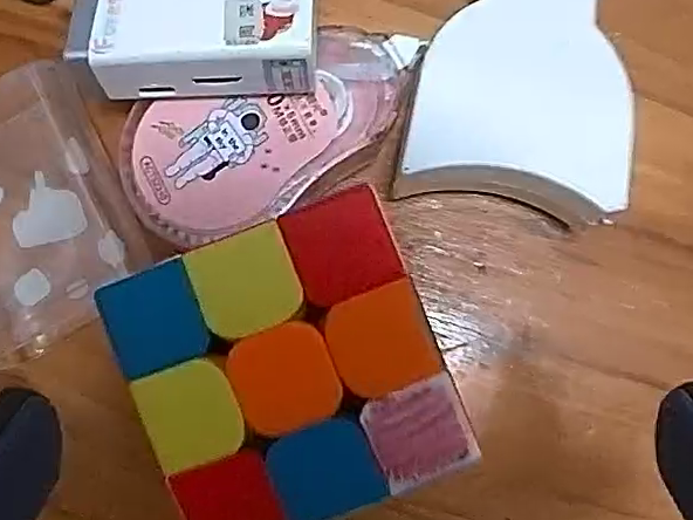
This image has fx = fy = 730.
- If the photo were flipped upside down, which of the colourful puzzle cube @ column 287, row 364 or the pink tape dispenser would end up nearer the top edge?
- the colourful puzzle cube
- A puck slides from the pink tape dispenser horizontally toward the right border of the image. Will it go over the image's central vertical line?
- yes
